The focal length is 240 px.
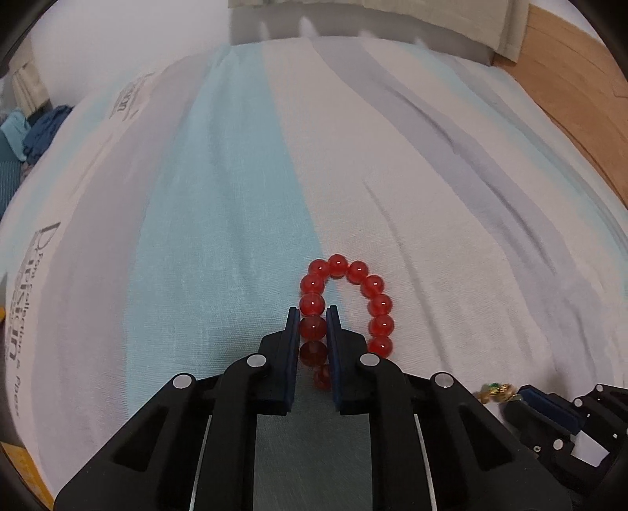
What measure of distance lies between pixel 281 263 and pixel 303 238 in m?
0.024

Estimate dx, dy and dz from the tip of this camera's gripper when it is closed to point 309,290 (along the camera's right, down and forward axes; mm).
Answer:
(-1, -17, 5)

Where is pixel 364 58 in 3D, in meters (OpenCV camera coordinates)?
(0.134, -0.514, 0.454)

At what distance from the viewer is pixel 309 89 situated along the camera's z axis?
332 mm

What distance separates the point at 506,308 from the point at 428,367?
0.266ft

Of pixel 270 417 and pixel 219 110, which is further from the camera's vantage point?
pixel 219 110

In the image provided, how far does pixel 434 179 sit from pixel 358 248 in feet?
0.403

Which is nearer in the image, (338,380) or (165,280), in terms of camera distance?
(338,380)

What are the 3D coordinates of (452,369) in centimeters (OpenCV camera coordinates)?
(8.2, 6.5, 11.3)

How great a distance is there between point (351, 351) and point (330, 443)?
0.191 ft

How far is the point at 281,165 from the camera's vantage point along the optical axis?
21.4 centimetres

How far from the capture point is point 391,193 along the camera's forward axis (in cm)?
19.4

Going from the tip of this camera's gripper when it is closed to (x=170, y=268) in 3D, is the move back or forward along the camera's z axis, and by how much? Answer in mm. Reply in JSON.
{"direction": "forward", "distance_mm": 19}

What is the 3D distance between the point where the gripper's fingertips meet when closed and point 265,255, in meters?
0.055

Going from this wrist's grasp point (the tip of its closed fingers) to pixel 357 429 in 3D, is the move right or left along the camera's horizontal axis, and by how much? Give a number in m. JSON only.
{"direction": "right", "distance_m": 0.023}

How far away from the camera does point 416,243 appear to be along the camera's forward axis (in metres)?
0.164

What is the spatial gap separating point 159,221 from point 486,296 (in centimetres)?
26.3

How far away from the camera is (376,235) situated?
168 mm

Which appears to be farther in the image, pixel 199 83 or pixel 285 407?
pixel 199 83

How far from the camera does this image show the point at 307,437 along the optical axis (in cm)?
9.6

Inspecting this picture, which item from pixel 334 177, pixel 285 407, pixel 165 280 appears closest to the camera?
pixel 285 407

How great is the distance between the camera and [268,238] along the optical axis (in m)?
0.166

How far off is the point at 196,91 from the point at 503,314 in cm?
57.5

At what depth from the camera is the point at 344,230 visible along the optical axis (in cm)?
17.1

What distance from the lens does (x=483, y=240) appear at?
166mm

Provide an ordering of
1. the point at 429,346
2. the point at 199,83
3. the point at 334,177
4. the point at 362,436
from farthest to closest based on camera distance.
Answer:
the point at 199,83, the point at 334,177, the point at 429,346, the point at 362,436

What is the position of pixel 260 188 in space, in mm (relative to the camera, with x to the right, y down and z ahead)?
(-44, -58, 195)
